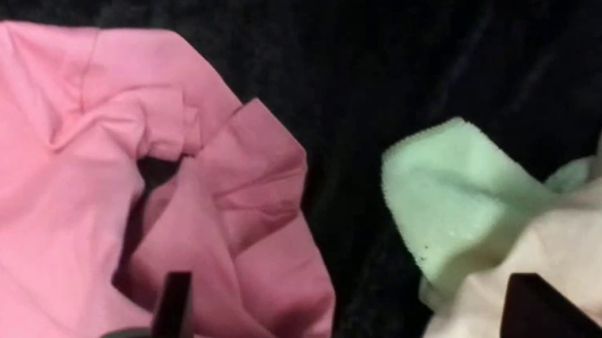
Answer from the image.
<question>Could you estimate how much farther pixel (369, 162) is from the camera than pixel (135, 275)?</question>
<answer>approximately 2.5 inches</answer>
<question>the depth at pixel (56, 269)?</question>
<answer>approximately 8.8 inches</answer>
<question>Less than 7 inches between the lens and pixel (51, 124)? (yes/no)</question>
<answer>no</answer>
